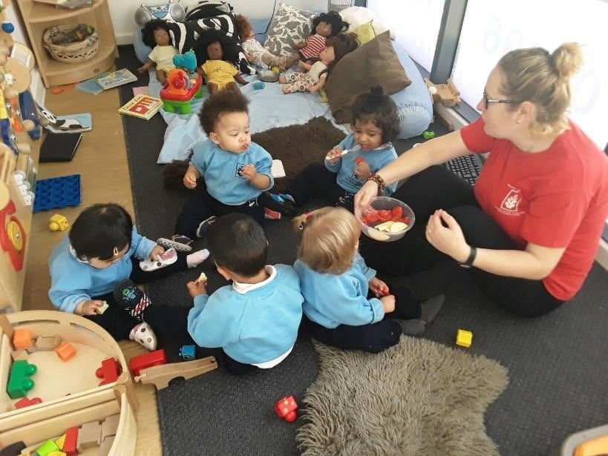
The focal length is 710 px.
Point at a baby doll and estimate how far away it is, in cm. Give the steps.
Position in the image: (319, 66)
Edge pixels: (283, 93), (355, 35)
Size in the image = √((355 − 283)² + (93 − 35)²) = 92 px
Actual size ≈ 45.6 cm
Depth = focal length × actual size ÷ size in the image = 710 × 45.6 ÷ 92 = 351.9 cm
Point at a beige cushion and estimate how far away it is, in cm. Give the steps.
Position in the image: (364, 75)
Edge pixels: (329, 103), (394, 51)
Size in the image = √((394 − 329)² + (103 − 51)²) = 83 px
Actual size ≈ 38.3 cm
Depth = focal length × actual size ÷ size in the image = 710 × 38.3 ÷ 83 = 327.6 cm
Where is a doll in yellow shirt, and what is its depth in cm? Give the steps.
Position in the image: (159, 50)
Edge pixels: (156, 19), (162, 84)
Size in the image = √((162 − 156)² + (84 − 19)²) = 65 px
Actual size ≈ 33.3 cm
Depth = focal length × actual size ÷ size in the image = 710 × 33.3 ÷ 65 = 363.7 cm
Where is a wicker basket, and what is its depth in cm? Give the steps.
Position in the image: (71, 48)
Edge pixels: (42, 39), (96, 51)
Size in the image = √((96 − 42)² + (51 − 39)²) = 55 px
Actual size ≈ 27.3 cm
Depth = focal length × actual size ÷ size in the image = 710 × 27.3 ÷ 55 = 352.4 cm
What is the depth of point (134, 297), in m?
2.399
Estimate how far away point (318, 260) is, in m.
2.142
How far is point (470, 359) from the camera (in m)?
2.387
